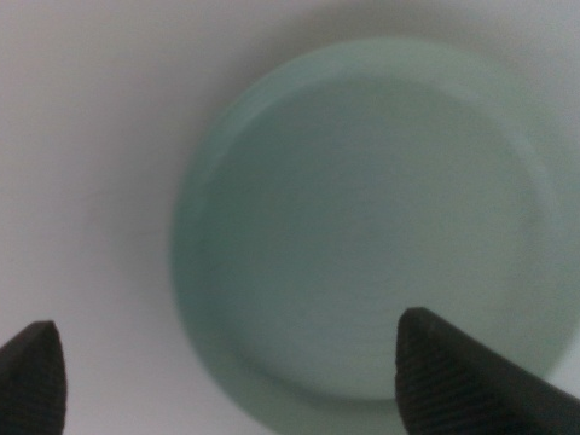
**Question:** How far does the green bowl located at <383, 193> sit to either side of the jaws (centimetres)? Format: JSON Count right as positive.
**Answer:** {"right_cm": 7}

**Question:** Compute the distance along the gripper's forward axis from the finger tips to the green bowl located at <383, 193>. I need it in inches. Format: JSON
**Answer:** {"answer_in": 5}

